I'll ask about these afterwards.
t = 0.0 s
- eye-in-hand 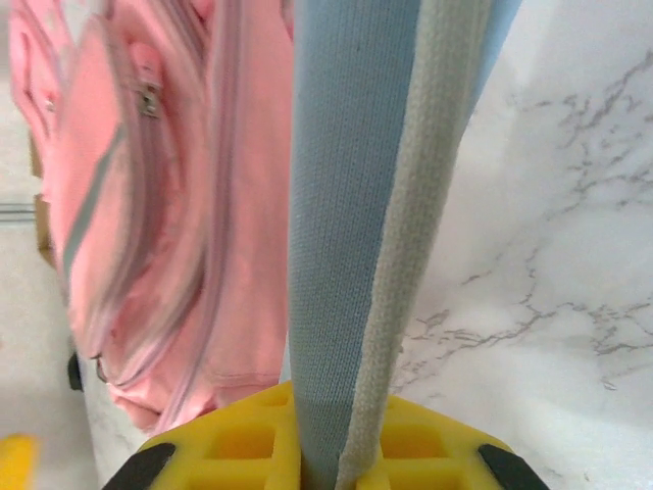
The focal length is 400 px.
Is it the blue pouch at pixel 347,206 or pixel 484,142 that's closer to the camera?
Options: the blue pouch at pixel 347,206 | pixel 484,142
the blue pouch at pixel 347,206
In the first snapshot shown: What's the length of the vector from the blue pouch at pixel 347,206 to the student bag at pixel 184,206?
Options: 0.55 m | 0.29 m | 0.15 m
0.15 m
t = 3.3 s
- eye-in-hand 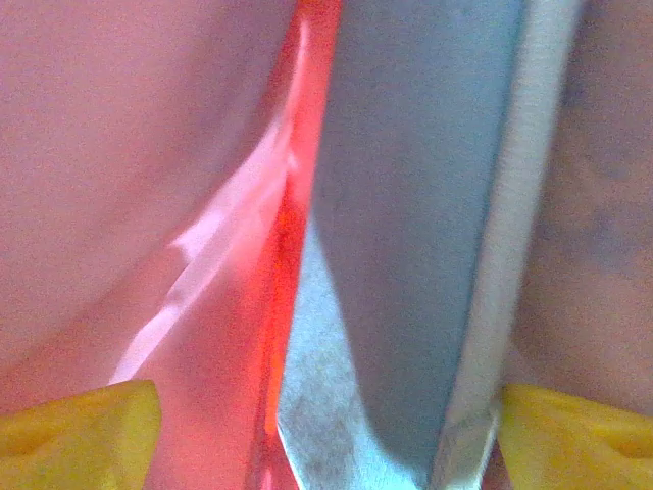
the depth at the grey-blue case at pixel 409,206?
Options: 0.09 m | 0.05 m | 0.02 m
0.09 m
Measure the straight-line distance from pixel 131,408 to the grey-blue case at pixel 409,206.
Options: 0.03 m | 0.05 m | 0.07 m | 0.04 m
0.07 m
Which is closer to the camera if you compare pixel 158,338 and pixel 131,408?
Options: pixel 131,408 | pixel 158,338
pixel 131,408
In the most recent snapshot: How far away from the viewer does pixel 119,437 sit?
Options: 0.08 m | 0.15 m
0.08 m
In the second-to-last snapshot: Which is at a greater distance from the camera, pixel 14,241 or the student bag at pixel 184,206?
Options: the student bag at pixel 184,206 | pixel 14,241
pixel 14,241
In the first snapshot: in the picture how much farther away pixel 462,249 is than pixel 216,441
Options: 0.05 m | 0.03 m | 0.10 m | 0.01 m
0.10 m
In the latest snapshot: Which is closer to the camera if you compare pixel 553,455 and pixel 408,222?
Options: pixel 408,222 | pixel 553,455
pixel 553,455
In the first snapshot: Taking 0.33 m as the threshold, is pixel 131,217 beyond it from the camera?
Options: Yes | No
No
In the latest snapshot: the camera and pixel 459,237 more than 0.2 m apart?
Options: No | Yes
No
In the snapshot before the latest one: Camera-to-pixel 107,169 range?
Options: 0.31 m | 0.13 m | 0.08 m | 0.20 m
0.20 m
